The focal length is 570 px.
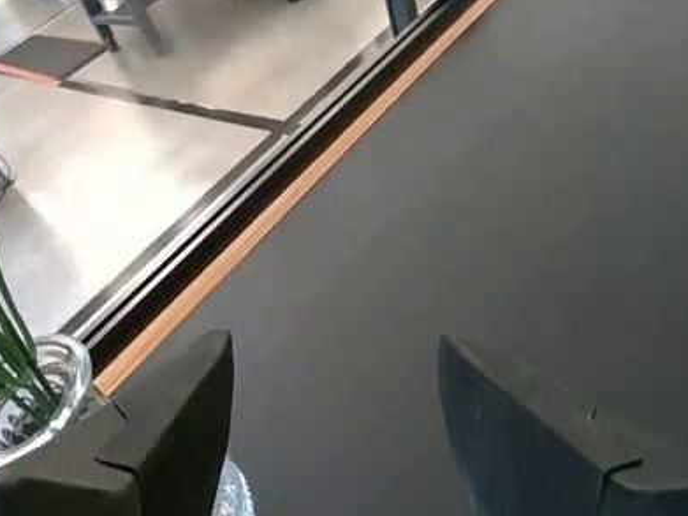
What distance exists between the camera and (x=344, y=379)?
0.973 ft

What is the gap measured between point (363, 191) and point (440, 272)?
10.0 cm

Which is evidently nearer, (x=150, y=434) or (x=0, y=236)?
(x=150, y=434)

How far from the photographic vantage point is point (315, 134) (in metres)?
0.45

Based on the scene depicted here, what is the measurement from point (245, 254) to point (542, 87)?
0.813 ft

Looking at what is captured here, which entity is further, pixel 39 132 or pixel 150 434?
pixel 39 132

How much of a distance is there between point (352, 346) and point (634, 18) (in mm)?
351

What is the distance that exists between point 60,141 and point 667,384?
3307 mm

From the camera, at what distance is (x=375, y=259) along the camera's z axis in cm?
35.4

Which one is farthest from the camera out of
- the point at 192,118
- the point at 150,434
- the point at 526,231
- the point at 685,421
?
the point at 192,118

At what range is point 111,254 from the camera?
212.7 cm

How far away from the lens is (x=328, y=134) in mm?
454

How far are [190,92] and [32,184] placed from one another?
0.93 metres

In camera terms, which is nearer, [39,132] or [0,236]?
[0,236]

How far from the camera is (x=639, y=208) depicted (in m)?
0.33

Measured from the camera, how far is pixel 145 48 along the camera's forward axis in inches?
140.38

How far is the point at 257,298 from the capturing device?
0.36 meters

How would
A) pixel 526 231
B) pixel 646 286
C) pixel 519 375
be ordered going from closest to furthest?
pixel 519 375 → pixel 646 286 → pixel 526 231

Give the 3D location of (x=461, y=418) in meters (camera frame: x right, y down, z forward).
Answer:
(0.019, 0.026, 0.096)

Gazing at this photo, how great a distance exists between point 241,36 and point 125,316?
3.16m

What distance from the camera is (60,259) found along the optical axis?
221.2 cm

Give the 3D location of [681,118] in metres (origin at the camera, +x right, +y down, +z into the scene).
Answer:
(0.204, -0.085, 0.366)

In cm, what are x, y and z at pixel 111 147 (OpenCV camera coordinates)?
(-116.7, -55.6, 276.6)
